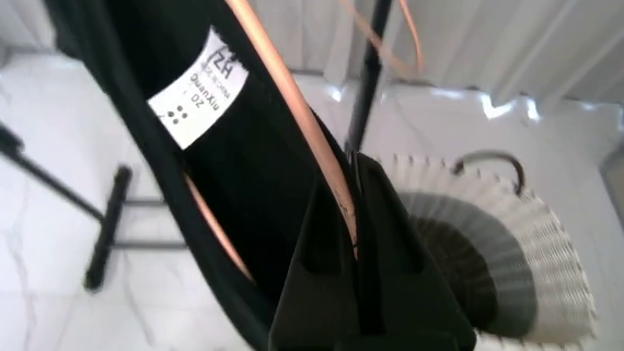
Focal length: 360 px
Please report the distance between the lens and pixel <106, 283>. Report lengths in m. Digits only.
1.050

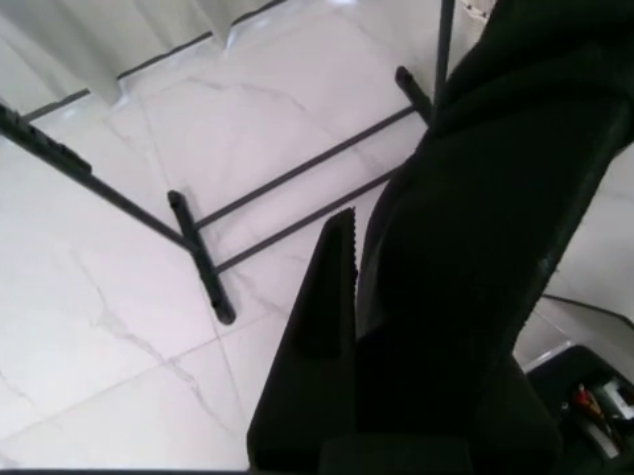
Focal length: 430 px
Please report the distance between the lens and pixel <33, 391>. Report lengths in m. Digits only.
1.099

